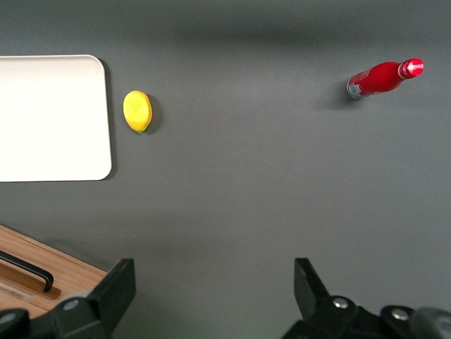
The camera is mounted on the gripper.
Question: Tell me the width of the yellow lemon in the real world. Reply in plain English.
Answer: Something like 2.2 in.

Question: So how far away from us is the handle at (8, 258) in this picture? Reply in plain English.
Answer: Roughly 20.3 in from the viewpoint.

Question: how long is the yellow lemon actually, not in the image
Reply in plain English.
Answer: 3.3 in, roughly.

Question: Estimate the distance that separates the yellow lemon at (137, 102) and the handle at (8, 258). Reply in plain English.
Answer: roughly 15.3 in

